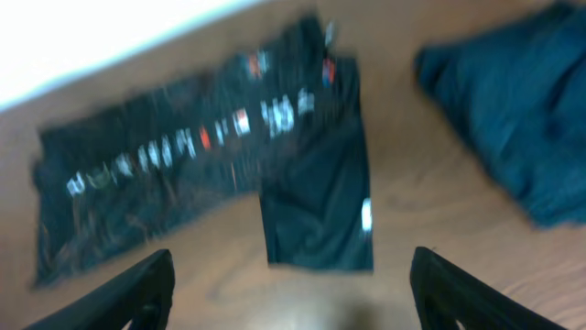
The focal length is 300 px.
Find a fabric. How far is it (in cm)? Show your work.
Position in the image: (181, 149)
Endpoints: (40, 211), (357, 74)
Size in pixels = √((357 − 40)² + (211 − 74)²) = 345 px
Physical size ≈ 66.2 cm
Depth = focal length × physical size / size in pixels = 300 × 66.2 / 345 = 57.6 cm
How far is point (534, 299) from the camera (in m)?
0.377
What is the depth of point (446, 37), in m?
0.550
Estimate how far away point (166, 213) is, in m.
0.520
